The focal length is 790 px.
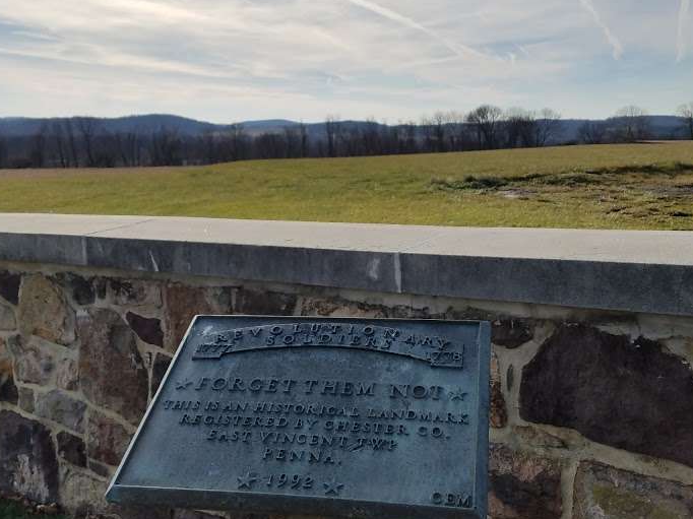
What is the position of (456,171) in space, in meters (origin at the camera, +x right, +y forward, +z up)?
(1.78, 12.73, 1.43)

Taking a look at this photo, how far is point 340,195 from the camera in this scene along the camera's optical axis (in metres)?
12.2

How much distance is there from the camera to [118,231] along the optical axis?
420 centimetres

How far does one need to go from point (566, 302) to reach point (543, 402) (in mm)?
416

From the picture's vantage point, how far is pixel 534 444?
9.95 ft

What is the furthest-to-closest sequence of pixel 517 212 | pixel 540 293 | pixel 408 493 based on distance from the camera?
1. pixel 517 212
2. pixel 540 293
3. pixel 408 493

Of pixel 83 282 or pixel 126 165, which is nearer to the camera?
pixel 83 282

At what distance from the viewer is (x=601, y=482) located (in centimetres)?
291

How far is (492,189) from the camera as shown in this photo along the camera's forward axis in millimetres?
11130

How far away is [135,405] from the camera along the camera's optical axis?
160 inches

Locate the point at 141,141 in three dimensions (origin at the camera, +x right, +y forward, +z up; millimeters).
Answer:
(-7424, 28657, 4279)

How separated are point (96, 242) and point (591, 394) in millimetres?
2489

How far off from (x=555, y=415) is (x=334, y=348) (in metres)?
0.91

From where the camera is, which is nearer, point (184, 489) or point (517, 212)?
point (184, 489)

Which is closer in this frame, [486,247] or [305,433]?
[305,433]

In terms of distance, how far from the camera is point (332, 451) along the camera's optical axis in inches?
94.9

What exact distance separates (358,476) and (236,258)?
149 centimetres

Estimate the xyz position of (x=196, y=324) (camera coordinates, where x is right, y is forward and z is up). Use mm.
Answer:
(-547, 2915, -236)

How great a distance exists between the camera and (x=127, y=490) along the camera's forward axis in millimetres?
2417

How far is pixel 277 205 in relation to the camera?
1164 cm

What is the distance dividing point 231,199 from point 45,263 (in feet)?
28.9

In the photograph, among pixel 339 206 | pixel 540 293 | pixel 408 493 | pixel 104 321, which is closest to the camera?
pixel 408 493

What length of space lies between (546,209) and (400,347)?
684 centimetres
